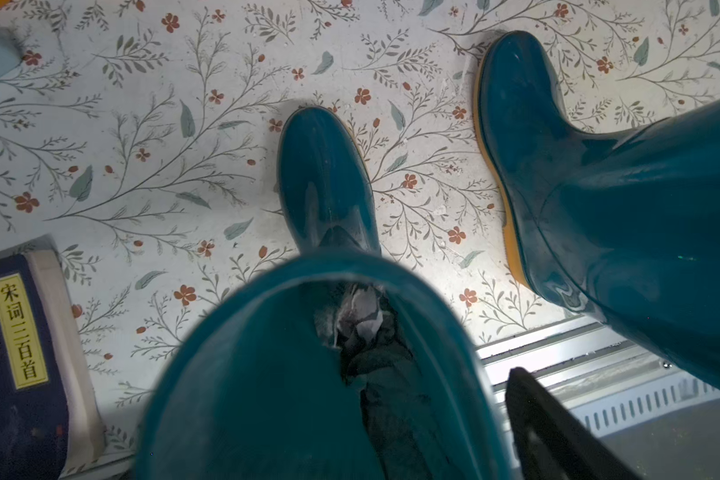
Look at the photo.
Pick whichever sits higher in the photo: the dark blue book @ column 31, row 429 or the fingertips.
the fingertips
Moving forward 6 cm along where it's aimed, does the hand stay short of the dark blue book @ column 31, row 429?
yes
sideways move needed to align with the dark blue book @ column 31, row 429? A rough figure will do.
0.31 m to the left
